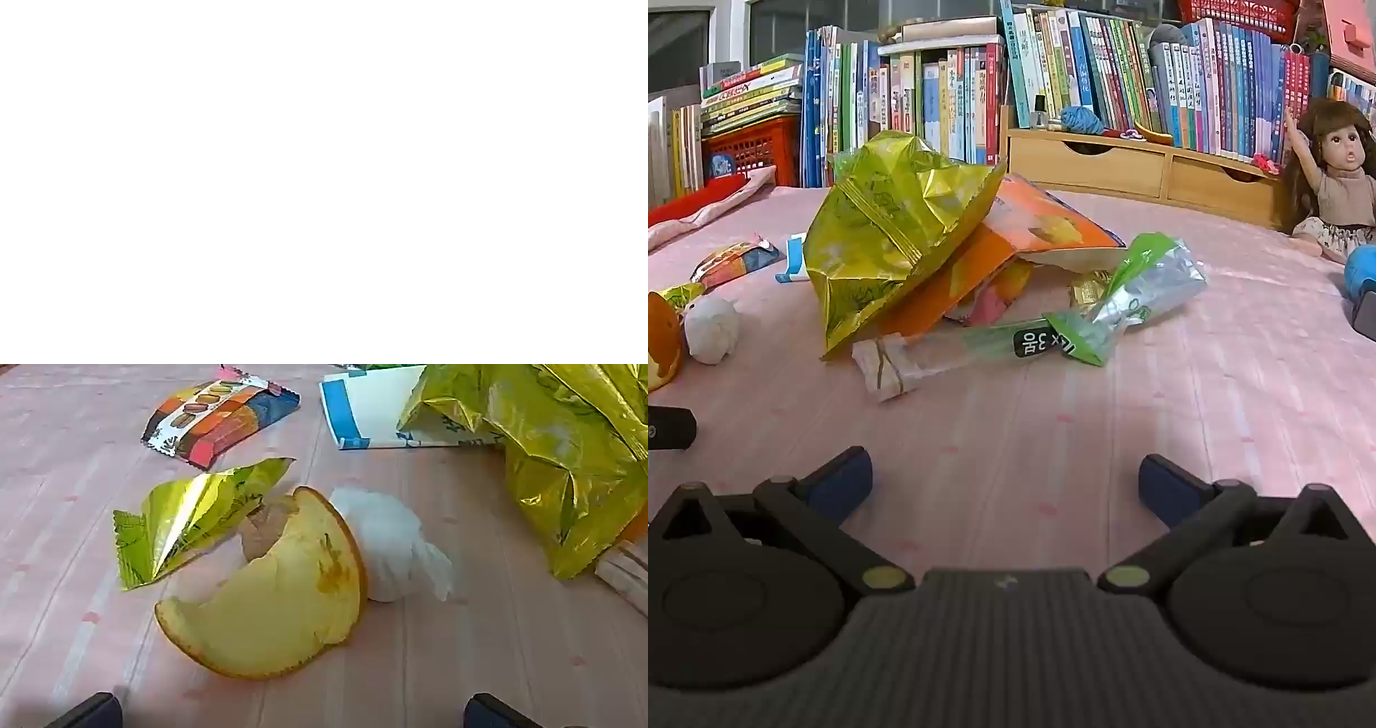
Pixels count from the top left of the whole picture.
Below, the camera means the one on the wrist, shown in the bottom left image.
What size is the small gold-green wrapper @ column 195, row 518 along its longest edge? Report lengths in cm.
Roughly 8 centimeters at its longest.
Jaw opening for the small gold-green wrapper @ column 195, row 518? Report lengths in cm.
Approximately 3 centimeters.
Work out how far the small gold-green wrapper @ column 195, row 518 is from the camera's viewpoint. Report lengths in cm.
I'd estimate 19 centimeters.
